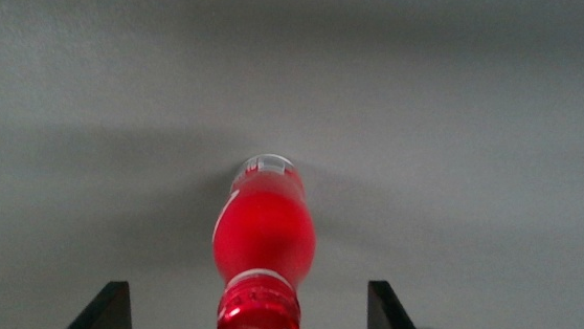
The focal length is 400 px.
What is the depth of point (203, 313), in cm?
31.4
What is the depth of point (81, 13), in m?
0.280
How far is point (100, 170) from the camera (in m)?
0.298
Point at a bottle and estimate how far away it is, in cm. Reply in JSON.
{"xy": [263, 233], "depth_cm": 16.4}
